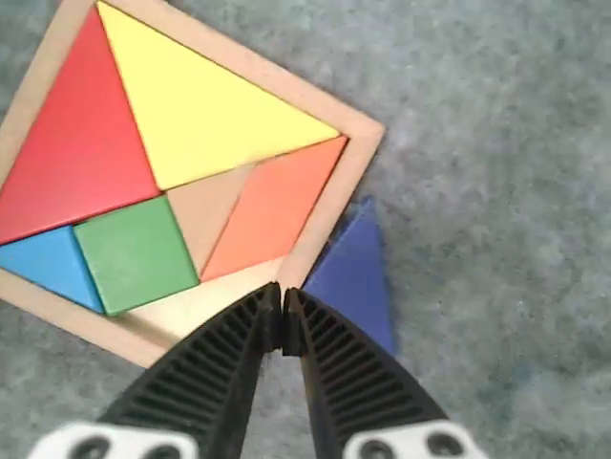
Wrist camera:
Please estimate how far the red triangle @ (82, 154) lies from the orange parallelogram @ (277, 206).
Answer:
0.071 m
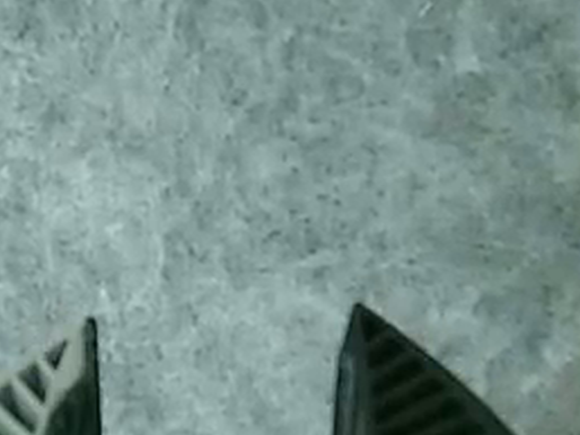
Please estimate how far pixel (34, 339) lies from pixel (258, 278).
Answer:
0.037 m
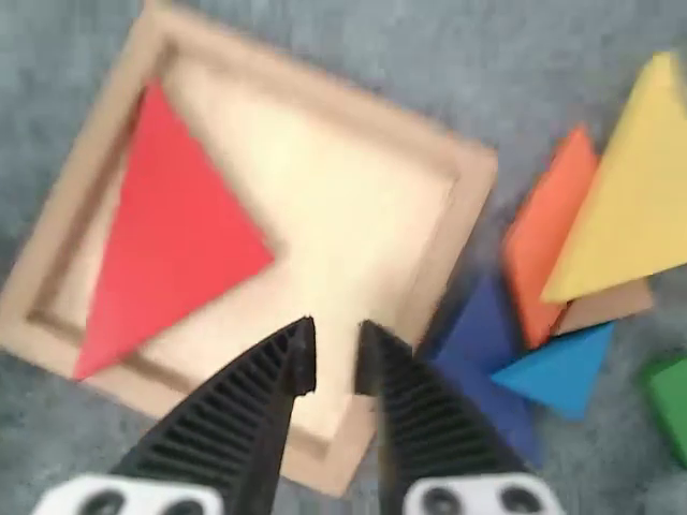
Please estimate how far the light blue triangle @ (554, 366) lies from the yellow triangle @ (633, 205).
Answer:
0.056 m
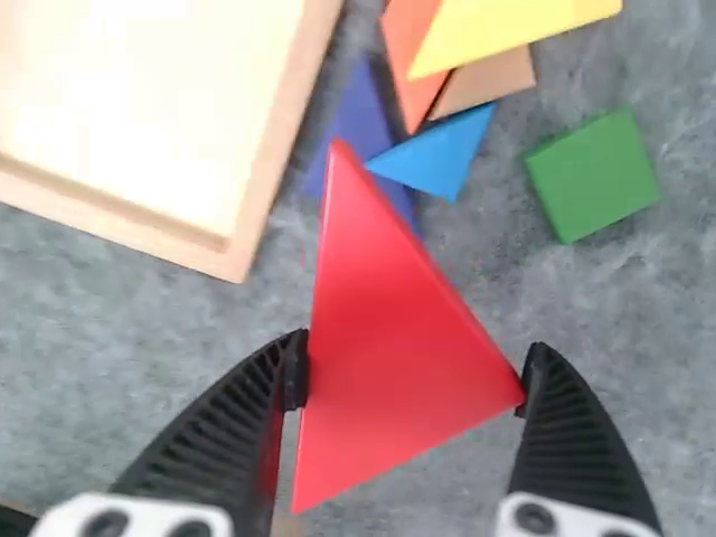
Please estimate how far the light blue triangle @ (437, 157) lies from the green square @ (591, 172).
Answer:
0.052 m
